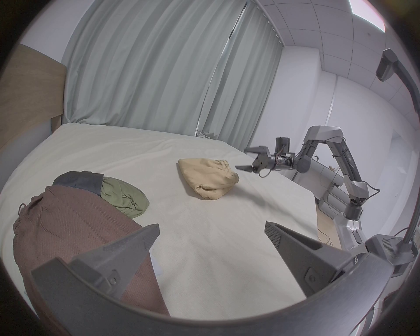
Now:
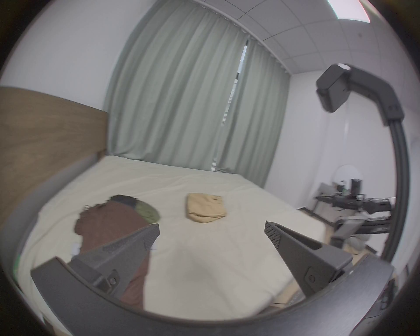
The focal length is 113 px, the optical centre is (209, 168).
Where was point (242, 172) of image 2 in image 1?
[226, 138]
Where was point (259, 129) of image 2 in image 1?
[247, 93]
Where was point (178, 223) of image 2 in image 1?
[181, 207]
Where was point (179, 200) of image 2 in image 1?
[169, 169]
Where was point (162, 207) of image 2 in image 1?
[148, 183]
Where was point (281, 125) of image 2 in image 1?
[268, 93]
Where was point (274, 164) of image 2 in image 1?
[258, 133]
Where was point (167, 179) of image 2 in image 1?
[146, 144]
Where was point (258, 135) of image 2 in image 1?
[245, 101]
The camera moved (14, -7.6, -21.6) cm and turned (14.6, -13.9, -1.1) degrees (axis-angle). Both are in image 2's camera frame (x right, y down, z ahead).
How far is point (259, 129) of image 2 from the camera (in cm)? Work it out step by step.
In image 1: (247, 93)
Lens distortion: too large to triangulate
Depth ≈ 185.5 cm
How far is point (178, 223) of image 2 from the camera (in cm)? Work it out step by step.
In image 1: (181, 207)
Lens distortion: too large to triangulate
Depth ≈ 50.3 cm
